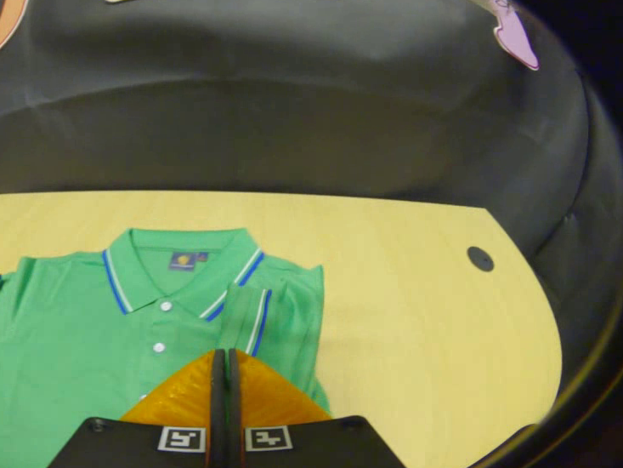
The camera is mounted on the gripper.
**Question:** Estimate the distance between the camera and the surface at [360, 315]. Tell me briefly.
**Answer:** About 0.27 meters from the camera.

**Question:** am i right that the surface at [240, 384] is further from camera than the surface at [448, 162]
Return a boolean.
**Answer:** false

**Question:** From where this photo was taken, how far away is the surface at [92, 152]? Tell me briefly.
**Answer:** 0.30 meters.

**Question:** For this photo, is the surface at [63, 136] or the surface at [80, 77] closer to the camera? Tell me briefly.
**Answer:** The surface at [80, 77] is closer.

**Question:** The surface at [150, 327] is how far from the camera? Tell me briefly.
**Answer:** Approximately 0.20 meters.

